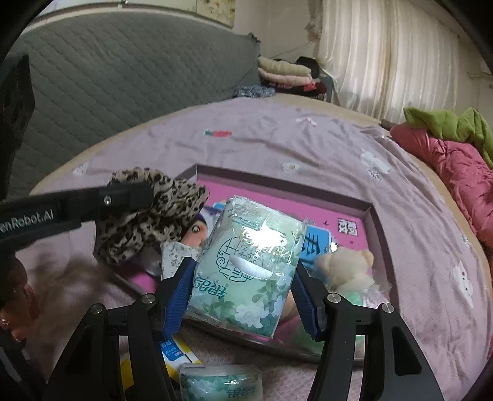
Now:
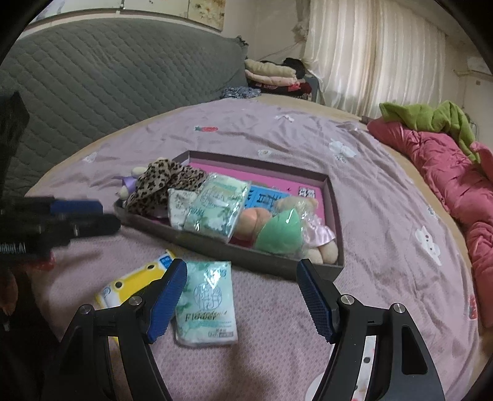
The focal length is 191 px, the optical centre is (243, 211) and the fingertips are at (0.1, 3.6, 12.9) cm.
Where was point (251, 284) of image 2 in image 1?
[284, 379]
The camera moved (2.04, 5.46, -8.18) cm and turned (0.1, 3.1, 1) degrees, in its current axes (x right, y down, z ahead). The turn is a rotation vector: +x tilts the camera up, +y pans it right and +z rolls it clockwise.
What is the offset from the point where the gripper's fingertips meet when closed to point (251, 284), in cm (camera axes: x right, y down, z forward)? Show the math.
Same point in image 1: (284, 379)
Lens distortion: too large to triangulate
Estimated depth ≈ 18.6 cm
Right of the camera ≈ 0.8 cm
Down from the camera ≈ 7.5 cm
Offset = (right, down, depth) - fingertips = (0.8, 7.5, 18.6) - (0.1, 3.6, 12.9) = (0.7, 3.9, 5.7) cm
Would closing now pinch that exact spot? no
